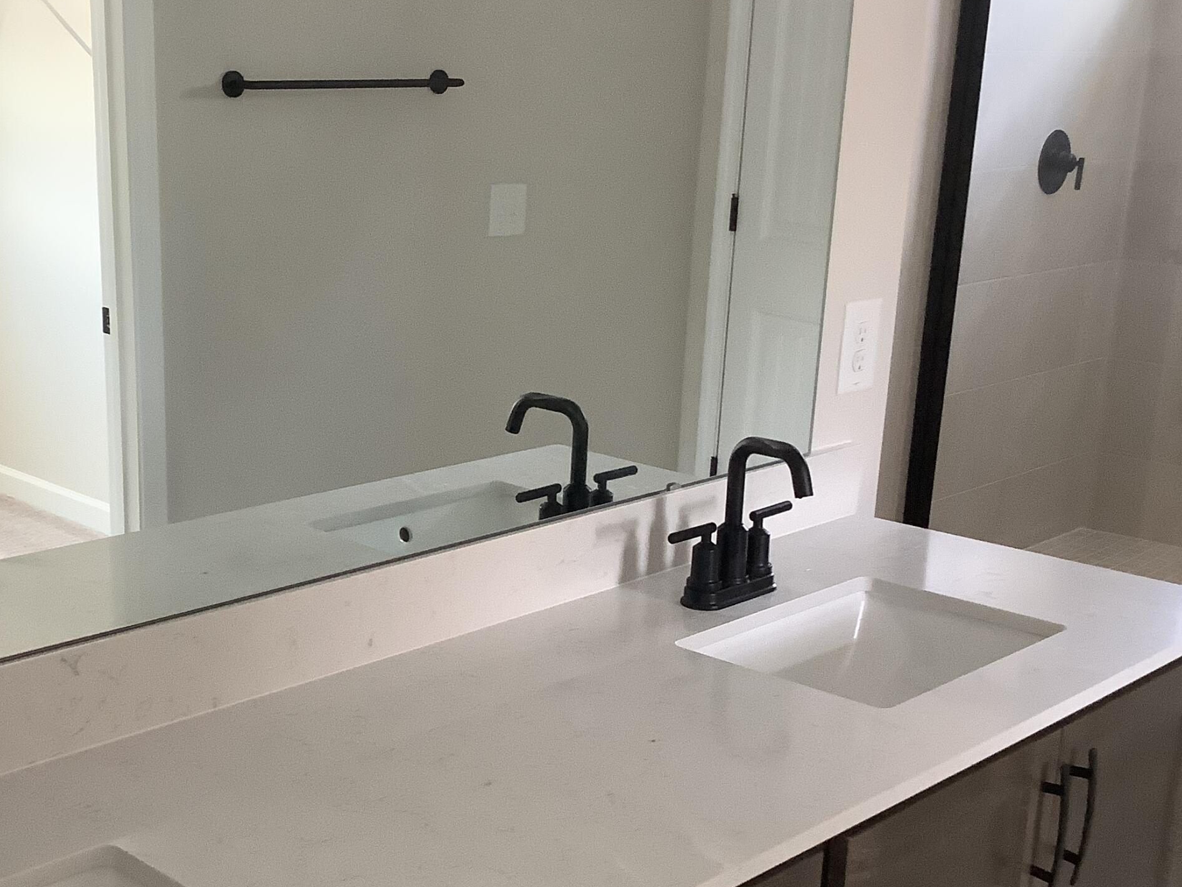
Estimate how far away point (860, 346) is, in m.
2.318
